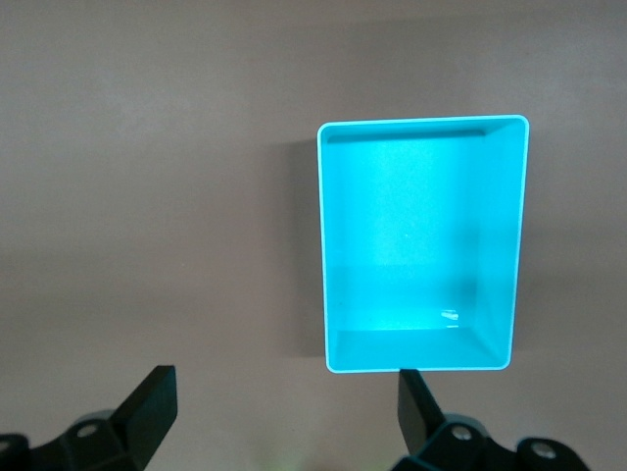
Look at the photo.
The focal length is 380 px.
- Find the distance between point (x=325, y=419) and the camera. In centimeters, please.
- 59.1 centimetres.
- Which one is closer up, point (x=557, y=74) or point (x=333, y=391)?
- Point (x=557, y=74).
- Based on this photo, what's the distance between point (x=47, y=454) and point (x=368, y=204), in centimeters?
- 45.3 centimetres.
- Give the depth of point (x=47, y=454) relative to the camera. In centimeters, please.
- 10.1 centimetres.
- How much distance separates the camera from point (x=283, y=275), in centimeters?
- 54.3 centimetres.
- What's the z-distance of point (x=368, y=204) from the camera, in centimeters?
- 51.8 centimetres.
